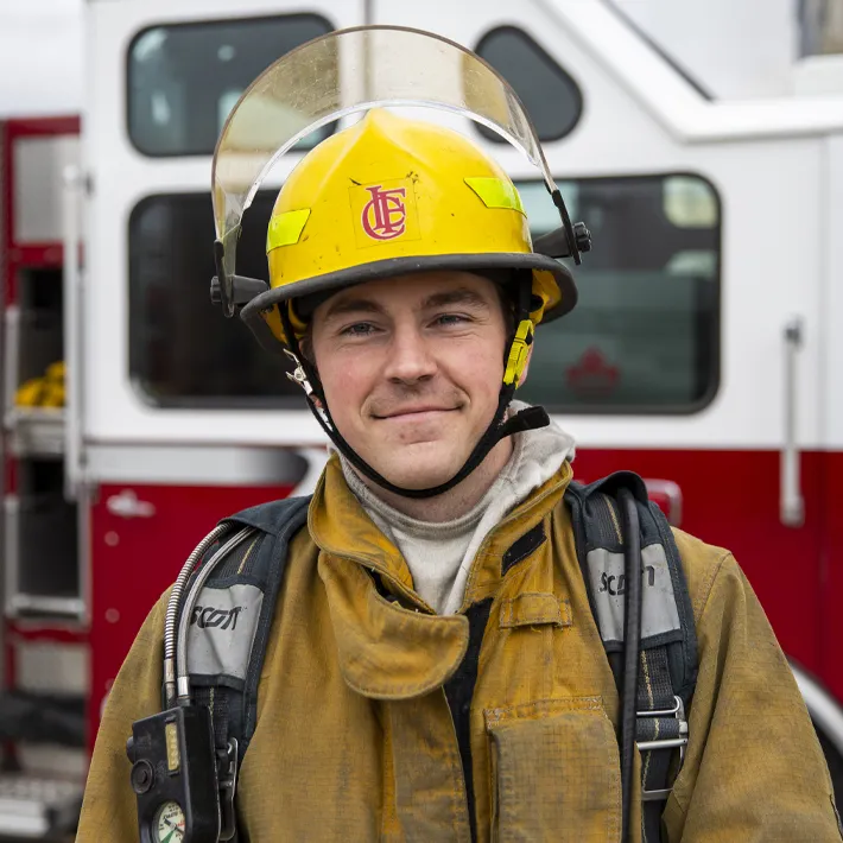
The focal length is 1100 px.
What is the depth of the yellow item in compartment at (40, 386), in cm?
428.9
